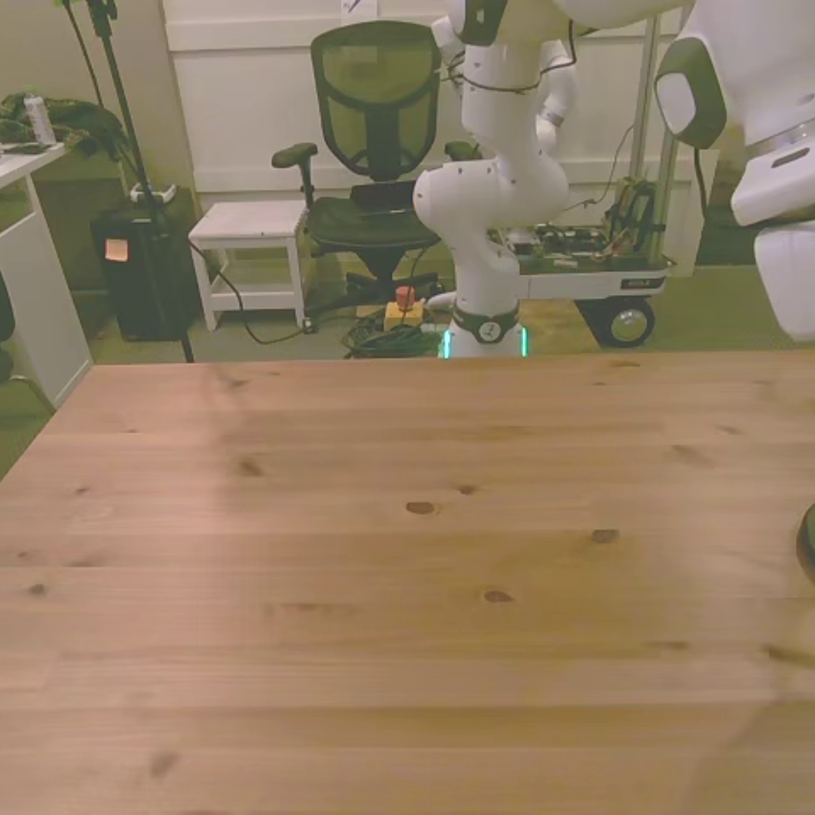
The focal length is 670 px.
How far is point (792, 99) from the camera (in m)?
0.423
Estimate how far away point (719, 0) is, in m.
0.434
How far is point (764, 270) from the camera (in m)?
0.424
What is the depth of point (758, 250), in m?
0.426
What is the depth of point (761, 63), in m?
0.424
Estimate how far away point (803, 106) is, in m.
0.419
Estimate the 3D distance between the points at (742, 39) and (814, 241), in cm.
14.2
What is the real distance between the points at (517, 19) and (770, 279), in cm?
52.9
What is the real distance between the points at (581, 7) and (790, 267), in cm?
39.4
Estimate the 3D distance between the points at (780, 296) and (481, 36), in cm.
55.0
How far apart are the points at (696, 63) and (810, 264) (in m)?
0.177
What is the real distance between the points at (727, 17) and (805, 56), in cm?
5.6
